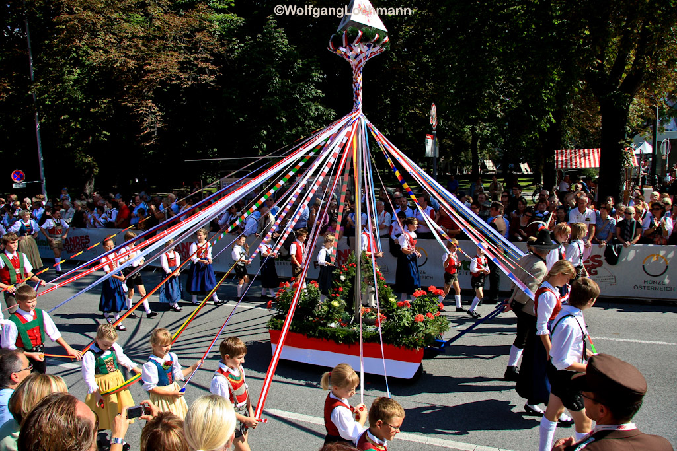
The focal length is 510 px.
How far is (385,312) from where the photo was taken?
239 inches

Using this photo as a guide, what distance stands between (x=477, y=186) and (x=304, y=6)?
970 centimetres

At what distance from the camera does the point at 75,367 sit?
664 centimetres

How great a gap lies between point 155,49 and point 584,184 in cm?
1616

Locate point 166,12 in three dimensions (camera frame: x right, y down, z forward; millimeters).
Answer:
(-7314, -9104, 21672)

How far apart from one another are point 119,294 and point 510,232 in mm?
7314

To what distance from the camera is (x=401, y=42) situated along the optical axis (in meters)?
19.3

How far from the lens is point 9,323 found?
4.97 meters

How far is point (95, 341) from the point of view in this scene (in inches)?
181

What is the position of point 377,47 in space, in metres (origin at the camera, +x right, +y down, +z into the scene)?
(0.45, -2.02, 5.76)

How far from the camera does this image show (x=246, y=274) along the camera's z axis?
9766 mm

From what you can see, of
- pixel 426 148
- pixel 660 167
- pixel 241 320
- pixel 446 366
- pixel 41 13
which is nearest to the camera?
pixel 446 366

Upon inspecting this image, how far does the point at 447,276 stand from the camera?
27.9ft

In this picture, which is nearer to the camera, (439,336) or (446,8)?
(439,336)

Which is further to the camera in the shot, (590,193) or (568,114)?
(568,114)

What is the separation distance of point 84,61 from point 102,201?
22.8ft

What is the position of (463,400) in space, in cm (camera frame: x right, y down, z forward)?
(132, 186, 540)

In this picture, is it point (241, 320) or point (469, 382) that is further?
point (241, 320)

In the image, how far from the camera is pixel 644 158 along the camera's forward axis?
36.7m

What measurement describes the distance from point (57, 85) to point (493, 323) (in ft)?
56.4

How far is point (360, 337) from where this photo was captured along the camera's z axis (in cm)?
522

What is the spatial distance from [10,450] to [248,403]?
181 centimetres

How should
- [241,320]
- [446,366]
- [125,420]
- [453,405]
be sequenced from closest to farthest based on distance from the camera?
[125,420], [453,405], [446,366], [241,320]
